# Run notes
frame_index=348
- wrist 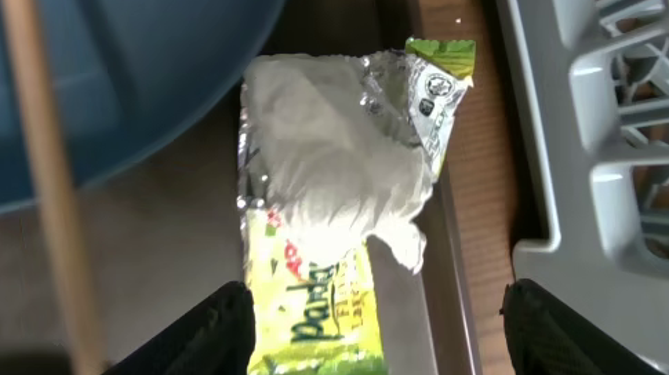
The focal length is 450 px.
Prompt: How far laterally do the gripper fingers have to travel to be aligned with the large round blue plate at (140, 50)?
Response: 8.7 cm left

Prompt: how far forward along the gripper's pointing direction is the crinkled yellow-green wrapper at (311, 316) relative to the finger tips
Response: 5.4 cm

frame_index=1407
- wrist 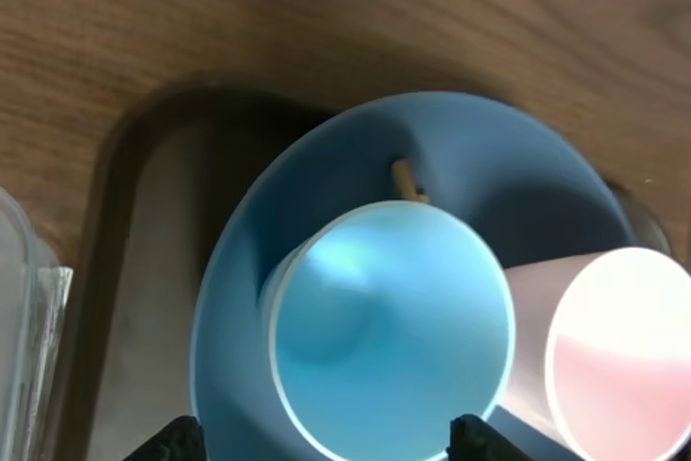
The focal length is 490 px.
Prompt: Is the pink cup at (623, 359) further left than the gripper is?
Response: no

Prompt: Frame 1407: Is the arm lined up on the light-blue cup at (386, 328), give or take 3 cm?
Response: no

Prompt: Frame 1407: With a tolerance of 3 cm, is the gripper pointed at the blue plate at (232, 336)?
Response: no

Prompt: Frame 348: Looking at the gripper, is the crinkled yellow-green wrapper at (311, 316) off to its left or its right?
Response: left

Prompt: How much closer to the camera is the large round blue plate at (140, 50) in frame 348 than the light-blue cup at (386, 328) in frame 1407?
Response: 4.4 cm

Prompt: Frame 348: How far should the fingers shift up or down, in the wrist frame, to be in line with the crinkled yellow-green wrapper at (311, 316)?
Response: 6.2 cm down

